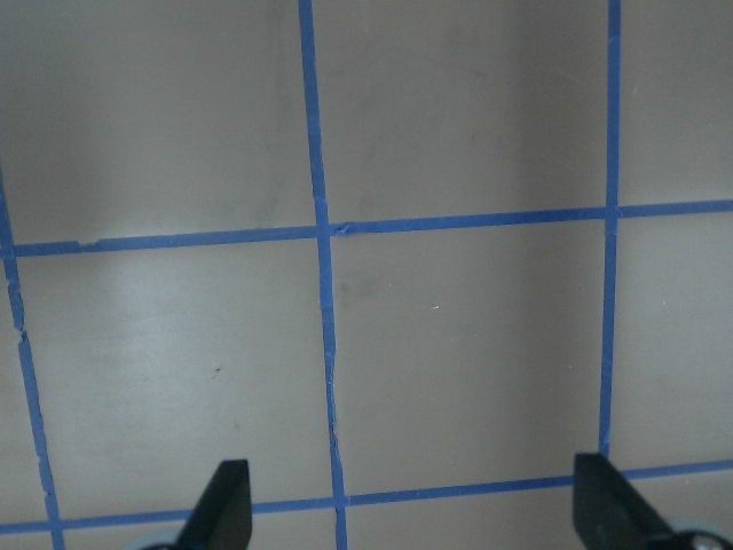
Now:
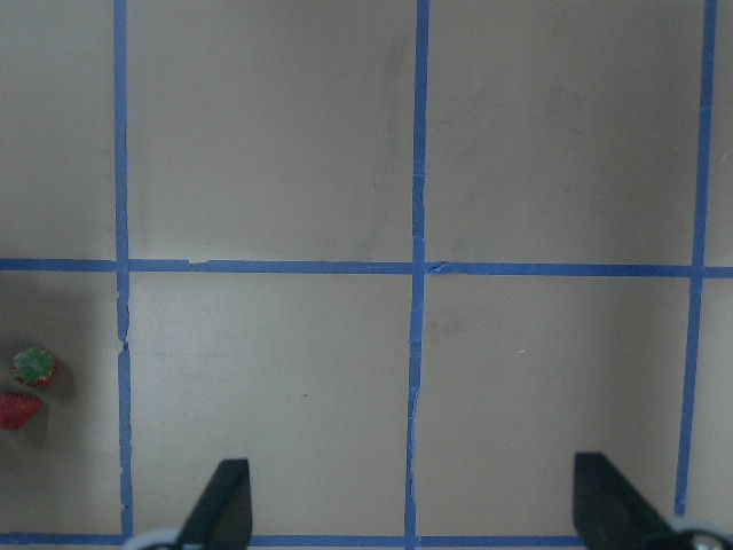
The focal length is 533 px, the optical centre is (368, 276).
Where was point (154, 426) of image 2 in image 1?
[66, 413]
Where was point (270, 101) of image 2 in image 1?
[144, 61]
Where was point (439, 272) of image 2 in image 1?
[344, 233]
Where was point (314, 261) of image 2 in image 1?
[212, 232]
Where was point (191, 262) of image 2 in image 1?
[81, 243]
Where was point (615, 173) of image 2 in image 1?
[522, 115]
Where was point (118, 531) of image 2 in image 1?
[45, 517]
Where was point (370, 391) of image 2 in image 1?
[285, 360]
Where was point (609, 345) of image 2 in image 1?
[525, 294]
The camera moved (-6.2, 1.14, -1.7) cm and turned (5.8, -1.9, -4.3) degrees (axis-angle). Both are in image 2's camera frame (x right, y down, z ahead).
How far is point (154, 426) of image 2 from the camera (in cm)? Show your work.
Same point in image 1: (66, 413)
Lens distortion: small
Without the rotation = (66, 413) rotated by (-5.8, 1.9, 4.3) degrees = (69, 446)
Parallax in x = 69 - 154 = -85 px
Pixels from centre = 69 - 368 = -299 px
Depth = (focal length * move right - pixels from centre * move ahead) / parallax = (533 * (-6.2) - (-299) * (-1.7)) / (-85) = (-3304.6 - 508.3) / (-85) = -3812.9 / (-85) = 44.9 cm
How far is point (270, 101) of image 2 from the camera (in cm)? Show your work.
Same point in image 1: (144, 61)
Lens distortion: small
Without the rotation = (144, 61) rotated by (-5.8, 1.9, 4.3) degrees = (186, 109)
Parallax in x = 186 - 270 = -84 px
Pixels from centre = 186 - 368 = -182 px
Depth = (focal length * move right - pixels from centre * move ahead) / parallax = (533 * (-6.2) - (-182) * (-1.7)) / (-84) = (-3304.6 - 309.4) / (-84) = -3614 / (-84) = 43.0 cm
